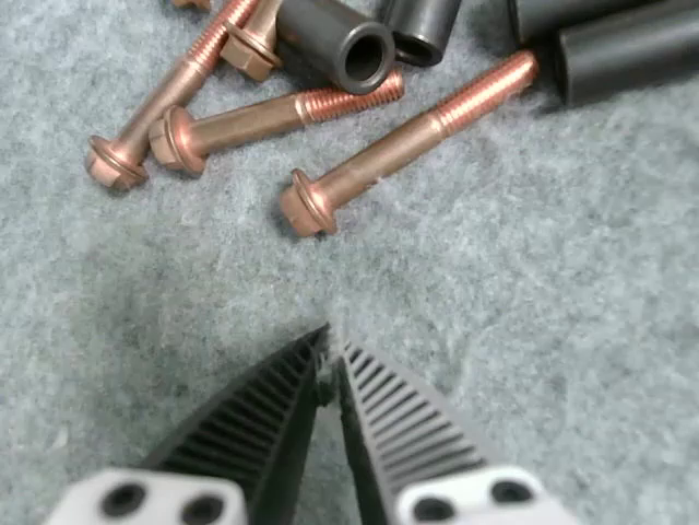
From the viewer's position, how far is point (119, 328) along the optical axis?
0.499 feet

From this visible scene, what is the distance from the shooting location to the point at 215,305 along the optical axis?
0.471 ft

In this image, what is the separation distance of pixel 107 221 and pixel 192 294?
38 mm

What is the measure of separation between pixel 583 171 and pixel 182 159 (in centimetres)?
10.6

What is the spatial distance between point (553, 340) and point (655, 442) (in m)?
0.03

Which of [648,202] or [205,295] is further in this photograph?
[205,295]

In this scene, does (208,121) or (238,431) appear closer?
(238,431)

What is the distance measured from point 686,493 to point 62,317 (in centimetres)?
17.7

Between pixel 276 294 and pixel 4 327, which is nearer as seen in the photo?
pixel 276 294

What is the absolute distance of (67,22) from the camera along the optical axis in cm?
16.0

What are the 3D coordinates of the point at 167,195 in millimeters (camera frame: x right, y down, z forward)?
(-55, -20, 149)

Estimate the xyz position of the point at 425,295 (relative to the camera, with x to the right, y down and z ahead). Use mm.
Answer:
(20, 9, 128)

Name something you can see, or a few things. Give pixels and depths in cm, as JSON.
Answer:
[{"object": "open-ended sleeve", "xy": [336, 42], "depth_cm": 11.6}]

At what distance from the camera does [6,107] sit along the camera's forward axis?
0.17 meters

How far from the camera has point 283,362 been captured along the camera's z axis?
4.39 inches

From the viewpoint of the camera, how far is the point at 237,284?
5.59 inches

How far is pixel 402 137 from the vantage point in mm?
123

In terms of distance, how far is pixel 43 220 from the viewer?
16.1 centimetres
